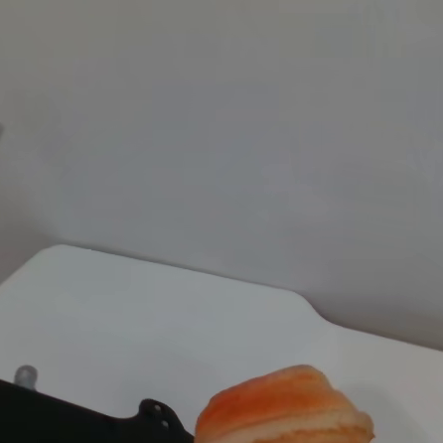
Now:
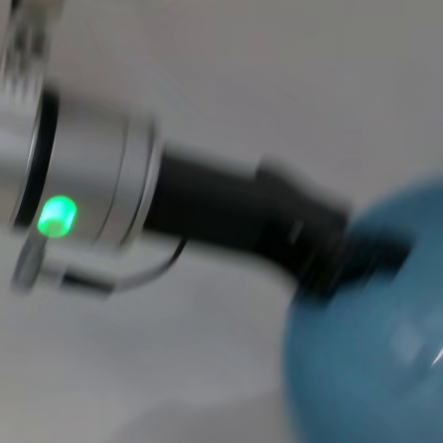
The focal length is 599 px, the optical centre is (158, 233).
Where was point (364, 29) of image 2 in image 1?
[215, 77]
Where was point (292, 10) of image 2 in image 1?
[149, 74]
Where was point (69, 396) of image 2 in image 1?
out of view
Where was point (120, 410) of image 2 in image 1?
out of view
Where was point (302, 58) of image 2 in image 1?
[172, 115]
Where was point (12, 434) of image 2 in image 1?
out of view
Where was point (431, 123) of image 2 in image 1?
[301, 149]
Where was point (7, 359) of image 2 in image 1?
out of view
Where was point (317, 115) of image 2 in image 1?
[201, 164]
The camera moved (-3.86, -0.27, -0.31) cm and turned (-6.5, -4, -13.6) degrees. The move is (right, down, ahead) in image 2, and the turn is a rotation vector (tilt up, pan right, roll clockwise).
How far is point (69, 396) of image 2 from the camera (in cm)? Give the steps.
In image 1: out of view, so can't triangulate
Depth by eye ≈ 45.7 cm
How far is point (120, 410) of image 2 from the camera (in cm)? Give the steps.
In image 1: out of view, so can't triangulate
Depth by eye ≈ 43.6 cm
